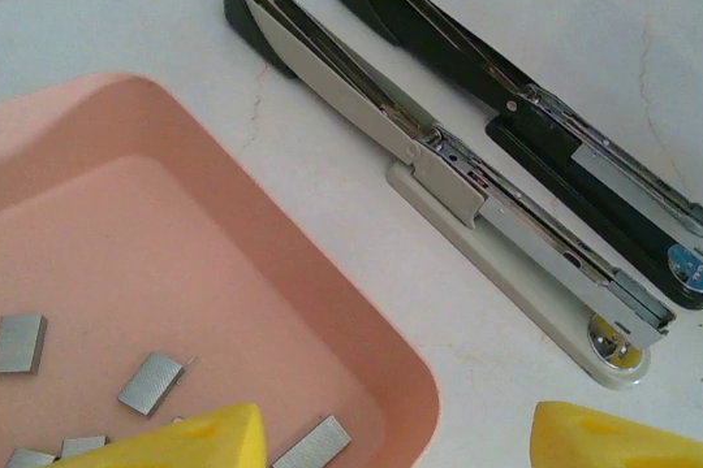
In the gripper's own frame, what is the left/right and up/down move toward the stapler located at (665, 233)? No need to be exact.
right: 14 centimeters / down: 4 centimeters
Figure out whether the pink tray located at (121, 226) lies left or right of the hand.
left
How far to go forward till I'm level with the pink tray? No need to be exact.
12 centimeters
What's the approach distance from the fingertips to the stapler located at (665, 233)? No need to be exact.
17 centimeters
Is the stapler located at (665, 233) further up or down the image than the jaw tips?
up
